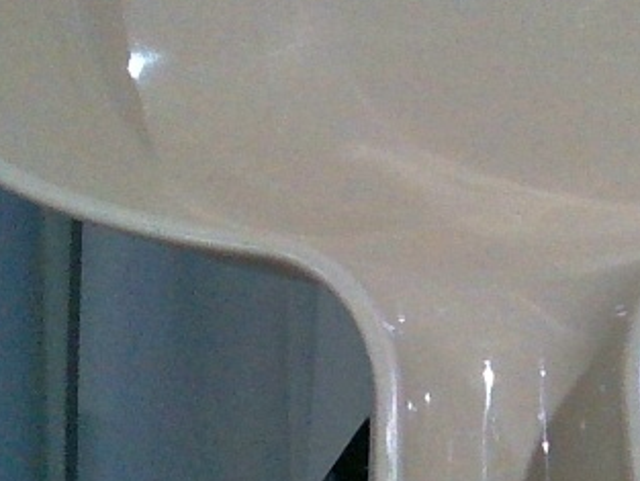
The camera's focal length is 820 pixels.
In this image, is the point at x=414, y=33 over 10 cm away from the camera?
yes
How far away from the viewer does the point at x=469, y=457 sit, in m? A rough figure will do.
about 0.08 m
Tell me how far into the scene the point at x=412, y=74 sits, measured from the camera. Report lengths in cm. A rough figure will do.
about 17 cm
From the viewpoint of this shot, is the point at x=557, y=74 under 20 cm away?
yes
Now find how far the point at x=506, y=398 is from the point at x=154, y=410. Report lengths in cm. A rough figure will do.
about 59 cm
